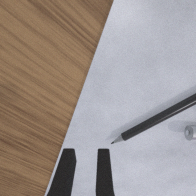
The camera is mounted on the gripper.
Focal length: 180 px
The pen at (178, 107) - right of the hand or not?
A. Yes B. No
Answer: A
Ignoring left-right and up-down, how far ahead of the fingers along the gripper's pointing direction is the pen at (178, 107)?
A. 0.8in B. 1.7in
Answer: B
